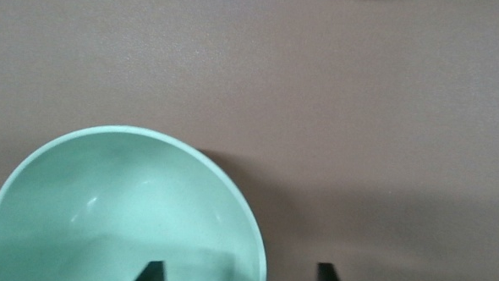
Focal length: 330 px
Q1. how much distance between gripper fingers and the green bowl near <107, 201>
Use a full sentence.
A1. The straight-line distance between the gripper tips and the green bowl near <107, 201> is 9.2 cm.

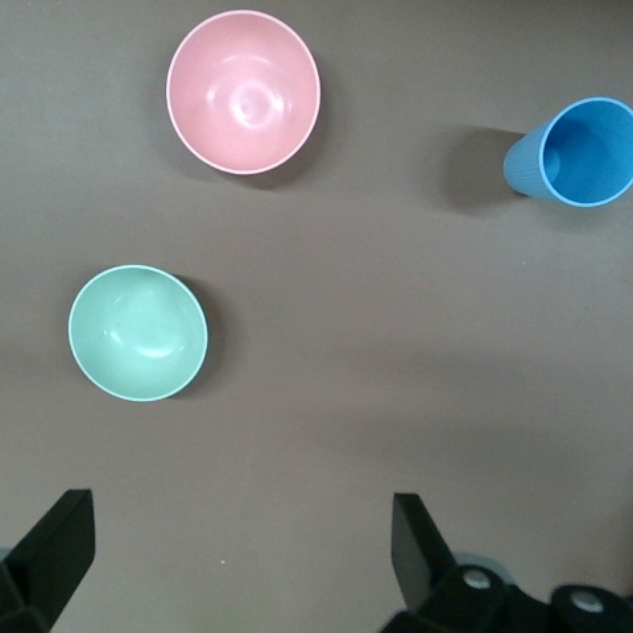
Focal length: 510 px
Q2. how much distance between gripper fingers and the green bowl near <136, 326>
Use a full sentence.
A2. The straight-line distance between the gripper tips and the green bowl near <136, 326> is 40.2 cm.

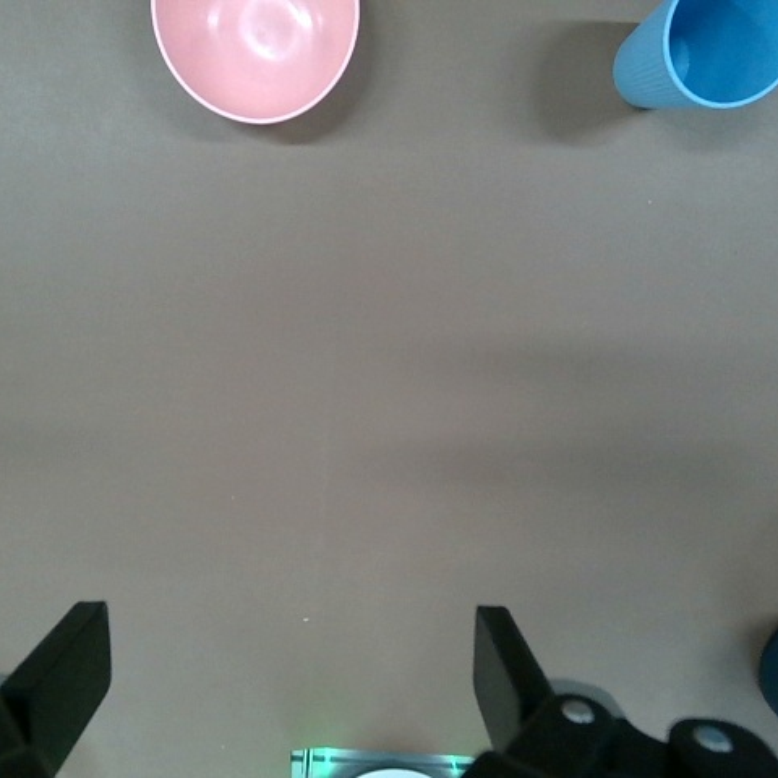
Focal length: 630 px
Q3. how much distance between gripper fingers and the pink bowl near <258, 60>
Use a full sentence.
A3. The straight-line distance between the gripper tips and the pink bowl near <258, 60> is 41.4 cm.

